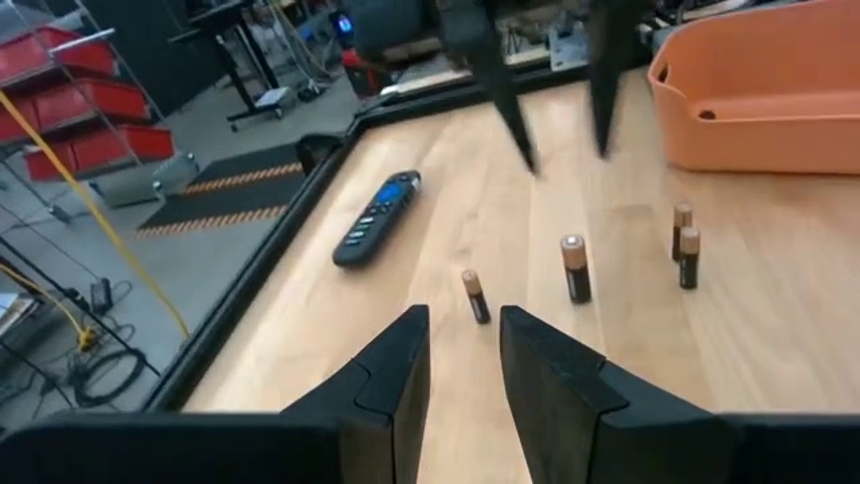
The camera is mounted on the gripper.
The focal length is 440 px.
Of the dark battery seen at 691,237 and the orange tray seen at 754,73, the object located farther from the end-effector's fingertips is the orange tray.
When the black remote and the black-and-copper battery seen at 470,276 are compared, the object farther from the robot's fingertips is the black remote.
